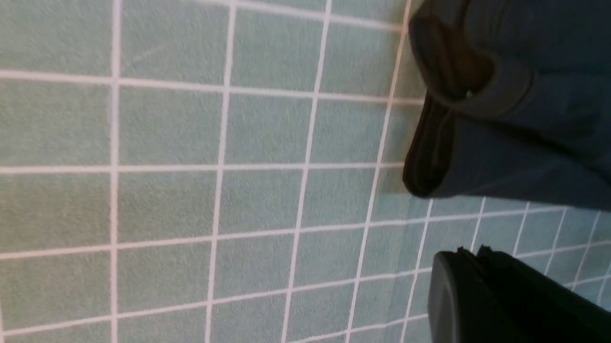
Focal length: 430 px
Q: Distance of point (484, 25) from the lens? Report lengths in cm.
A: 24.6 cm
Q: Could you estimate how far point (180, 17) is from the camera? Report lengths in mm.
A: 185 mm
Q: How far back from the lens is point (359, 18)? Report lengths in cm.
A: 22.2 cm
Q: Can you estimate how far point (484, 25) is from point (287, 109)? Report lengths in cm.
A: 12.5 cm
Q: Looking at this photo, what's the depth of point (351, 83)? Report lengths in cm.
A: 23.1 cm
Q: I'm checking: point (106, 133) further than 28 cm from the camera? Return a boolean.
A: false
